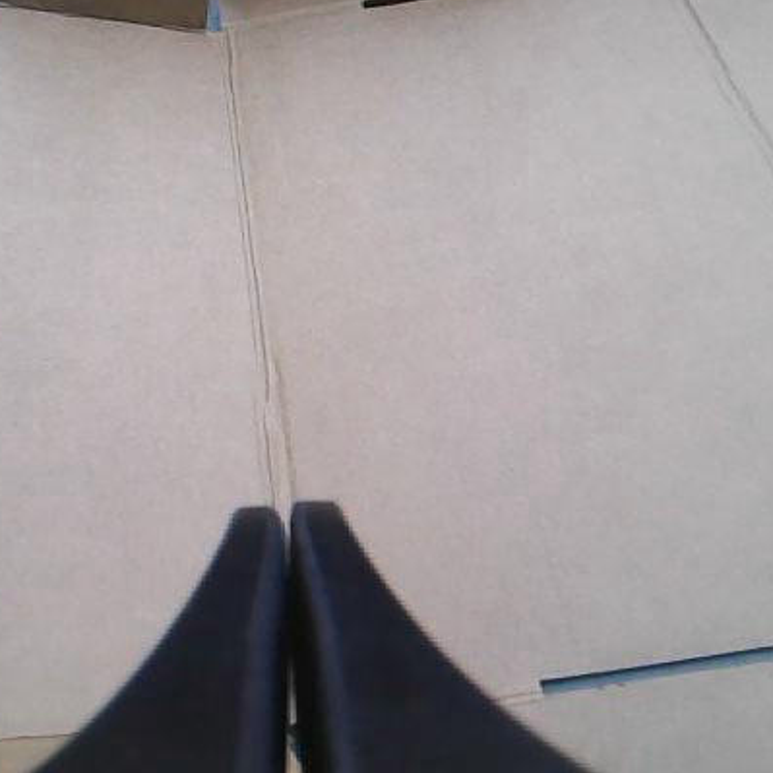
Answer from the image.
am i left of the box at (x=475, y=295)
yes

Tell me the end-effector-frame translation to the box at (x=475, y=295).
6.2 cm right, 2.4 cm down and 17.7 cm forward

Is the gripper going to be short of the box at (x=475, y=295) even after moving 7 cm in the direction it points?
yes

